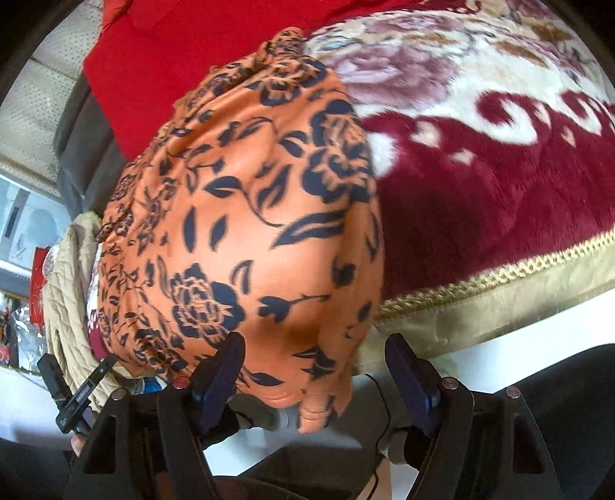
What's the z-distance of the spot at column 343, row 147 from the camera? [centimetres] 10.6
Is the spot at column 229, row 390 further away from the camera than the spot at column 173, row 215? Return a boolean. False
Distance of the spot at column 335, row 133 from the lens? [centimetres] 10.8
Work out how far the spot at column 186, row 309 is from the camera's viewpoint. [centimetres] 16.2
